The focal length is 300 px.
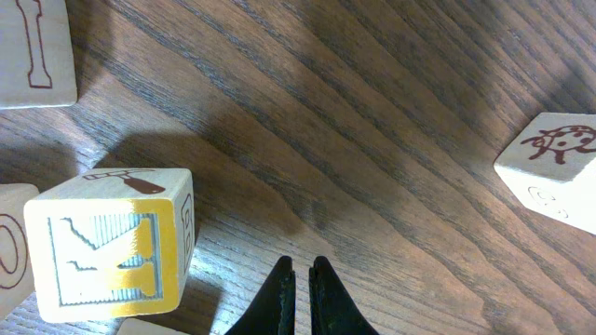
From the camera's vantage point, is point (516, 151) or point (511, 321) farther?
point (511, 321)

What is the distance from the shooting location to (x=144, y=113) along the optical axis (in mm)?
90

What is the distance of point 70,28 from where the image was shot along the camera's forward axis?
82 mm

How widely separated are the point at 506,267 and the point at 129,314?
0.146 metres

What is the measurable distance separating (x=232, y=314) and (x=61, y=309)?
57 millimetres

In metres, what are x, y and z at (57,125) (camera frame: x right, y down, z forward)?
(-0.070, -0.012, 0.087)

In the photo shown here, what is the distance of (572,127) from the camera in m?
0.104

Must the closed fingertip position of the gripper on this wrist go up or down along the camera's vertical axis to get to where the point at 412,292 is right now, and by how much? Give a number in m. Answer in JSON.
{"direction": "down", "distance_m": 0.019}

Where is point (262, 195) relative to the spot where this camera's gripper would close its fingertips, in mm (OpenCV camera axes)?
(-12, -24, 8)

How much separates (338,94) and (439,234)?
71 mm

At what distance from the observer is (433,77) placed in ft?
0.349

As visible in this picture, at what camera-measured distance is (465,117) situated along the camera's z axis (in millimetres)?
113

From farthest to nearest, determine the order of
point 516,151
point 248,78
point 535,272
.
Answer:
point 535,272 → point 516,151 → point 248,78

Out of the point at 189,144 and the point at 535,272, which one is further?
the point at 535,272

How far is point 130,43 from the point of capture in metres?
0.086

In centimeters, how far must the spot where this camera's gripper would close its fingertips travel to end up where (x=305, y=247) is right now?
1.7

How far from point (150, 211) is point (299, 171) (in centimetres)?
5.0

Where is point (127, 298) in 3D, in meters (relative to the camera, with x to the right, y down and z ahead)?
(-0.041, 0.031, 0.071)

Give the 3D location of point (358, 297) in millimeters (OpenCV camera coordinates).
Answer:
(23, 52, 121)

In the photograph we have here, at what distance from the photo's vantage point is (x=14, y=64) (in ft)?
0.201

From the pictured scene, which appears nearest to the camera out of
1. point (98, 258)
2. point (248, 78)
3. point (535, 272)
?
point (98, 258)

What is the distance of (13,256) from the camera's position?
0.077 meters

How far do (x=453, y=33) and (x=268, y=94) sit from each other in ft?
0.223

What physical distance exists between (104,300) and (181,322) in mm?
46

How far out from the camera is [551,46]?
11.3 centimetres

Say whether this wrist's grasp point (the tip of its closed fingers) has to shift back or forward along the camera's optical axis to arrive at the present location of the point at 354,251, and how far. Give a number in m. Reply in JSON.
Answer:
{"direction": "forward", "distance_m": 0.021}
